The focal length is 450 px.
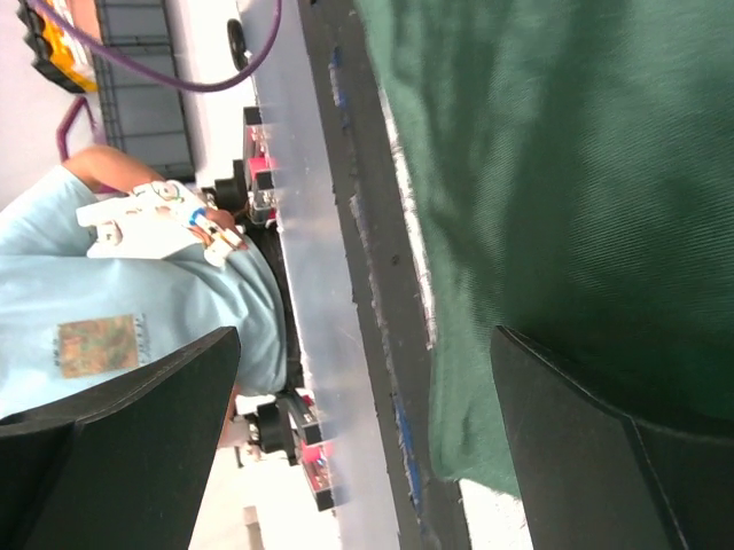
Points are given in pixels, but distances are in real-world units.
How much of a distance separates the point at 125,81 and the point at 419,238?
2.305m

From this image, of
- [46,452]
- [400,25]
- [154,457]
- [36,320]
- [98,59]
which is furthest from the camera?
[98,59]

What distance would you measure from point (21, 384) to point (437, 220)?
0.948m

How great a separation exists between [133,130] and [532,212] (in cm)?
229.0

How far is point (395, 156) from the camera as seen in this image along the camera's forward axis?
0.226m

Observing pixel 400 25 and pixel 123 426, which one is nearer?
pixel 123 426

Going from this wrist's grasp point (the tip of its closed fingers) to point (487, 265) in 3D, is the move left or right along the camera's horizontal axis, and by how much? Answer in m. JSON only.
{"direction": "right", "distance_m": 0.042}

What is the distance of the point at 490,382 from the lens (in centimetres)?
15.7

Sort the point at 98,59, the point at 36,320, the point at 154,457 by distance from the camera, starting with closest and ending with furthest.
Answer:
the point at 154,457
the point at 36,320
the point at 98,59

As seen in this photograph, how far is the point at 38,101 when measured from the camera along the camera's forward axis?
210.0 centimetres

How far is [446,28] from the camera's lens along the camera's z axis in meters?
0.153

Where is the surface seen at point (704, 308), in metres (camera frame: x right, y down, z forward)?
(0.065, 0.006, 0.086)

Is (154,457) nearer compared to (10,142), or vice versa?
(154,457)

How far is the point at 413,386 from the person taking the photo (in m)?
0.260

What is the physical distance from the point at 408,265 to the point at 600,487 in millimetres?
162

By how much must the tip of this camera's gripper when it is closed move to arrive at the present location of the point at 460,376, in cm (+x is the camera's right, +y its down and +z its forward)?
(3.6, 1.7, 1.8)

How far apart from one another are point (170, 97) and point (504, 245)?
2.307 metres

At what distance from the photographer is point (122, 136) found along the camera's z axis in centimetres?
200.9

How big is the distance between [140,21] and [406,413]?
2406mm

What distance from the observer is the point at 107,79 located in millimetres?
2010

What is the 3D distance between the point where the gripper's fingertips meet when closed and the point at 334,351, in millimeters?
324

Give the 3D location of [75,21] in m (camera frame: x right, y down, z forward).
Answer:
(-1.305, -1.156, 1.989)

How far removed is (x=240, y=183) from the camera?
974mm

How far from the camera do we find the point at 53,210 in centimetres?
87.7

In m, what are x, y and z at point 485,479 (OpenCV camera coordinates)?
(0.042, 0.070, 0.158)

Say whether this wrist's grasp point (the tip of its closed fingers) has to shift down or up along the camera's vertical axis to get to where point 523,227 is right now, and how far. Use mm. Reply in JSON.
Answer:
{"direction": "up", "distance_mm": 35}

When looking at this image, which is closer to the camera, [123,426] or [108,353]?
[123,426]
